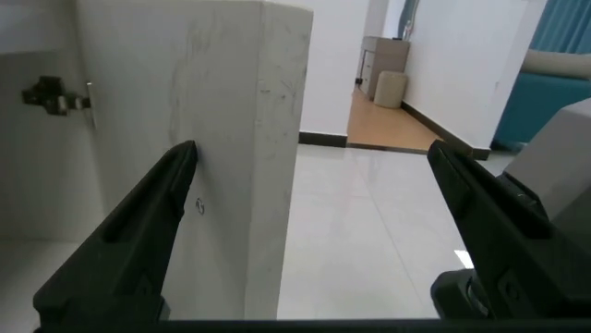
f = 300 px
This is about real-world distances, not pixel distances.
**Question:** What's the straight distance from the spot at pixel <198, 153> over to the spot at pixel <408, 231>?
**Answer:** Estimated: 1299 mm.

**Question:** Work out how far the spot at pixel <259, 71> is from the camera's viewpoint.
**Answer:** 82 mm or so.

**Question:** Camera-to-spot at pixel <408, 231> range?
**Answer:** 1270 mm.

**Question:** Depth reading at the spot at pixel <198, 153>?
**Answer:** It's about 116 mm away.

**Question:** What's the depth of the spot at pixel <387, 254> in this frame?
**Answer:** About 1138 mm.

